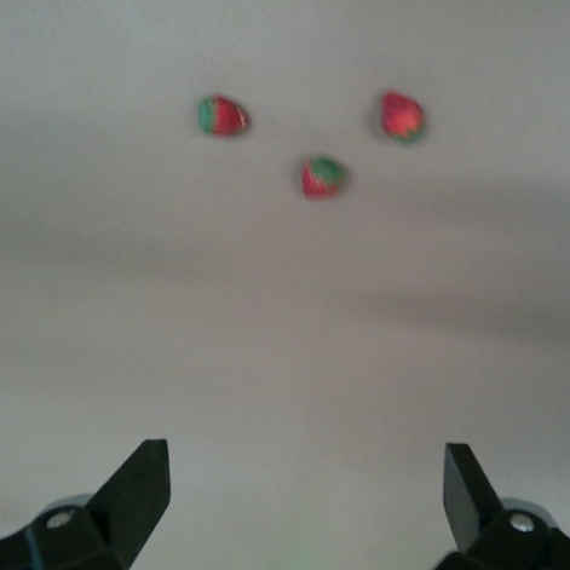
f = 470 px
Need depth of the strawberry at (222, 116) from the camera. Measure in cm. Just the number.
35.1
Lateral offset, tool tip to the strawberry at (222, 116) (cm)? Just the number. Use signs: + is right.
-7.7
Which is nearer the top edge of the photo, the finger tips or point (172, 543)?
the finger tips
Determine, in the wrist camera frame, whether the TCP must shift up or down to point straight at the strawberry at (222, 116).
up
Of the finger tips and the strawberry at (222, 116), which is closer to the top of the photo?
the strawberry at (222, 116)
